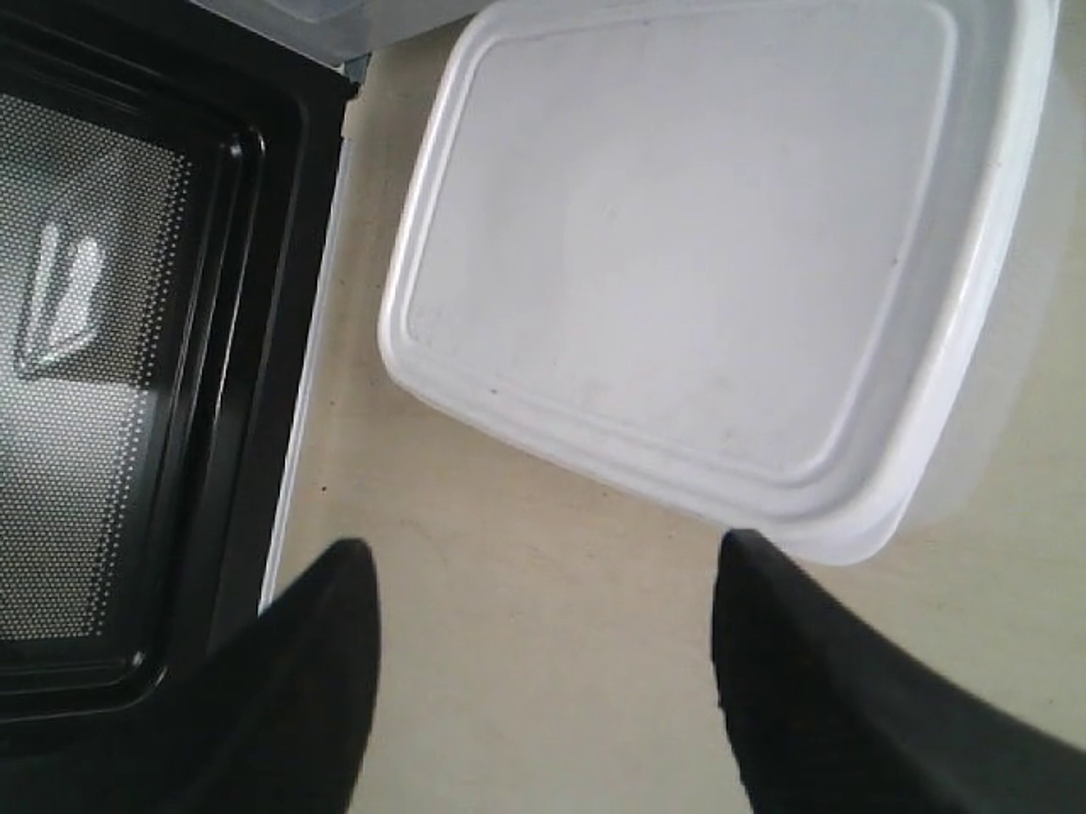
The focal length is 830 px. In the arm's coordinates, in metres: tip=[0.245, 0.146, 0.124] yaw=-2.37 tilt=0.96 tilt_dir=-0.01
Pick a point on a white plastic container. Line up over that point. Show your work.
White plastic container: pixel (706, 229)
Spot straight below the gripper: (906, 601)
Error right in the image ≈ -0.019 m
Error up in the image ≈ 0.090 m
Image right, in the arm's axes = (cos(yaw), sin(yaw)) = (cos(-2.37), sin(-2.37)) = (-0.717, -0.697)
Image up, in the arm's axes = (-sin(yaw), cos(yaw)) = (0.697, -0.717)
Move = error right × image right + error up × image up = -0.019 × (-0.717, -0.697) + 0.090 × (0.697, -0.717) = (0.076, -0.051) m
Target = tip + move = (0.245, 0.146) + (0.076, -0.051) = (0.321, 0.095) m
Distance to move = √(0.076² + (-0.051)²) = 0.092 m
Lined up before the move (within 0.02 m)? 0.092 ≥ 0.02, so no
